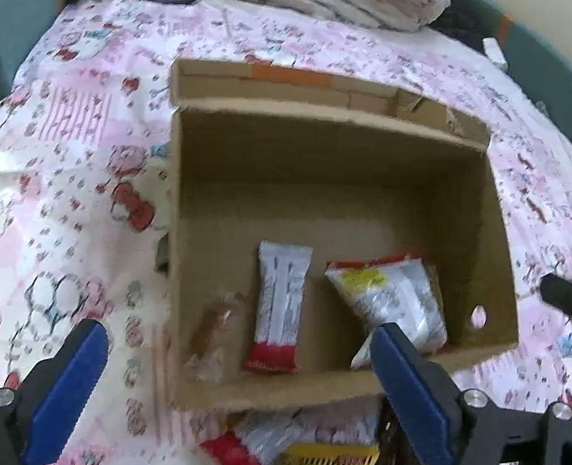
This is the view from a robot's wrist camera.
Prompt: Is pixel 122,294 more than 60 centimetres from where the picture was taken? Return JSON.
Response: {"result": false}

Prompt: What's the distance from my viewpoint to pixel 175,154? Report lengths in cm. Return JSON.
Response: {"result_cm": 19.7}

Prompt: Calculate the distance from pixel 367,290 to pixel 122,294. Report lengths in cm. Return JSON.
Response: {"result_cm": 20.3}

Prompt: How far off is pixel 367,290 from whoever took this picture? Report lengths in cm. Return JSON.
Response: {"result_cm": 27.3}

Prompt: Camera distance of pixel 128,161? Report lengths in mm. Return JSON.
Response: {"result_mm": 351}

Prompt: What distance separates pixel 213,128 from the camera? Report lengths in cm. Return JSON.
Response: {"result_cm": 22.5}

